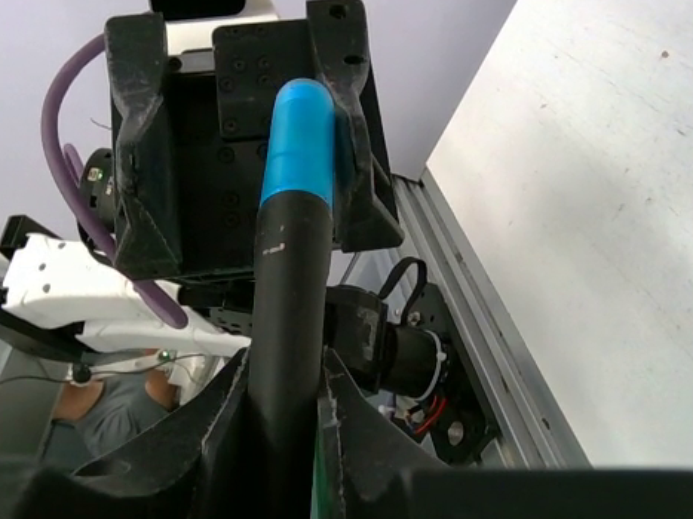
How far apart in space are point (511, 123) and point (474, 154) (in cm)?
5.8

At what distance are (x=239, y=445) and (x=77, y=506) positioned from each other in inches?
2.50

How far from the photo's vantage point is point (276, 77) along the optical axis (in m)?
0.224

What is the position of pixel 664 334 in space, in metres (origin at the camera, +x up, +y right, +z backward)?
(-0.043, 0.182, -0.341)

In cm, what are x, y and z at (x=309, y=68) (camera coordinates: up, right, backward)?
(7.2, -1.4, -22.5)

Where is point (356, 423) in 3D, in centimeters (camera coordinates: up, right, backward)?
(-2.7, 0.2, -9.4)

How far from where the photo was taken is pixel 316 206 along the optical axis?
0.124m

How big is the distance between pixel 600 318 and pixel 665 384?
0.068 m

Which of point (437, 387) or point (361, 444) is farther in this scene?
point (437, 387)

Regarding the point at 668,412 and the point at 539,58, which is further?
the point at 539,58

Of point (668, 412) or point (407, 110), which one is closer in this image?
point (668, 412)

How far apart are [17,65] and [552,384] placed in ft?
2.101

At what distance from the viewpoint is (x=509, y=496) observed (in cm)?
3.3

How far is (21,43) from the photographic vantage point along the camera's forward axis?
62.9cm

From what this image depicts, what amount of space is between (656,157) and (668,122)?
0.91 inches

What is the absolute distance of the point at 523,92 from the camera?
22.06 inches

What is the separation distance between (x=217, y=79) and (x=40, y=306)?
27.9 cm

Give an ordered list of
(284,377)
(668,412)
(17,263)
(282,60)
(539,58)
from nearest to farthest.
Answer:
(284,377) → (282,60) → (668,412) → (17,263) → (539,58)

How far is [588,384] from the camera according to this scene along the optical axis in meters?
0.379

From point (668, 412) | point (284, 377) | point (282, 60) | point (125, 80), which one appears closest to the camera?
point (284, 377)

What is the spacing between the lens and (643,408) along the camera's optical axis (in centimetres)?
33.6

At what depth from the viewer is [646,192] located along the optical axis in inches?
15.21

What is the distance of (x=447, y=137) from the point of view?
0.678 m
